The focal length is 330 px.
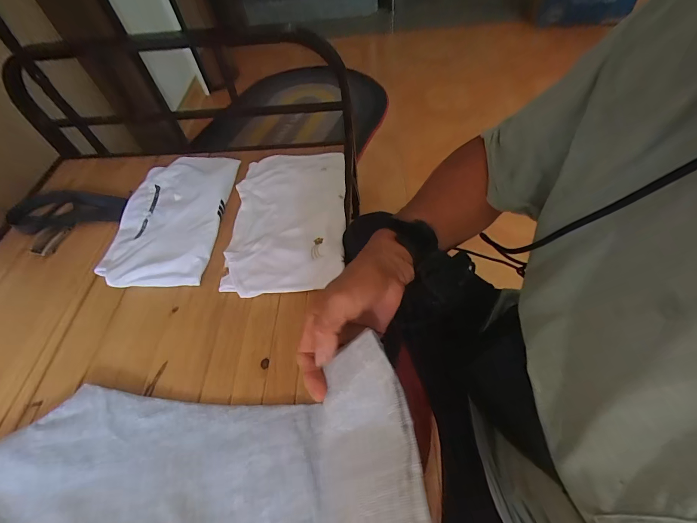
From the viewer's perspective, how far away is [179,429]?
0.464m

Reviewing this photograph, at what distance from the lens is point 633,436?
216 mm

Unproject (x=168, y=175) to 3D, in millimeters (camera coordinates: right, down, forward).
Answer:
(-416, -198, 759)

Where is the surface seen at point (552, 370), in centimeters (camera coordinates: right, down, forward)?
(18.0, 9.7, 29.2)

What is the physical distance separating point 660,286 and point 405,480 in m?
0.207

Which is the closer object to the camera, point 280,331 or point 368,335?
point 368,335

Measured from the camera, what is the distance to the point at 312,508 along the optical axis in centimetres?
40.5

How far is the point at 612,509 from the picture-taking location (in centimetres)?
23.6

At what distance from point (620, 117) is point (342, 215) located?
1.558 ft

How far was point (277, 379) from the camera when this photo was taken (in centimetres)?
49.6

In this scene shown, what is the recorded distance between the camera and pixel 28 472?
44.1 centimetres

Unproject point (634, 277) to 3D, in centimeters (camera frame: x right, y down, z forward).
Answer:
(19.7, 1.1, 22.7)

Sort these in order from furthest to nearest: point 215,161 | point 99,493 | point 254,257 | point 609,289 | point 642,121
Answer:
point 215,161 → point 254,257 → point 99,493 → point 609,289 → point 642,121

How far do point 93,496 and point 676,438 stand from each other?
1.957 ft

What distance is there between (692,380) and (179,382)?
581mm

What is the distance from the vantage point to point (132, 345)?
0.554 metres

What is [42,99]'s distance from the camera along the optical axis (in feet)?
2.636

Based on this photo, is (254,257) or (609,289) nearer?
(609,289)

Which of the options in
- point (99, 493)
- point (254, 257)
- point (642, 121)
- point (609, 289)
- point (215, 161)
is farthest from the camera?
point (215, 161)

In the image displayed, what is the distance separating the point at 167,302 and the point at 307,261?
265mm

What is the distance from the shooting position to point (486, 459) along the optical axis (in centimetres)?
36.8

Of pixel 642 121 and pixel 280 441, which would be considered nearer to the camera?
pixel 642 121

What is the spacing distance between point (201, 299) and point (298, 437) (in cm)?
30.1
